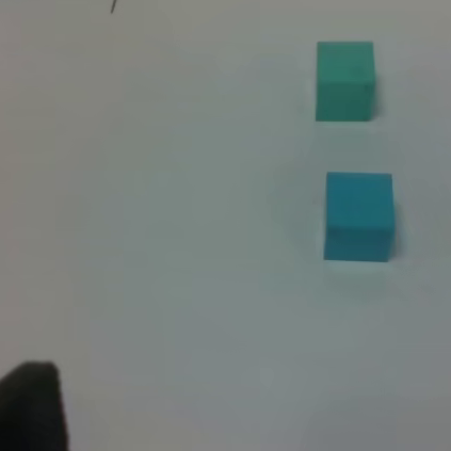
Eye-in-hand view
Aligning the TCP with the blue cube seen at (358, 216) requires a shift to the right.
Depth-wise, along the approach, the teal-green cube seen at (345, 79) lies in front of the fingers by 34.7 cm.
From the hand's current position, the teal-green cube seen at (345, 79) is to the right.
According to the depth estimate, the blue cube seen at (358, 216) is 37.8 cm from the camera.
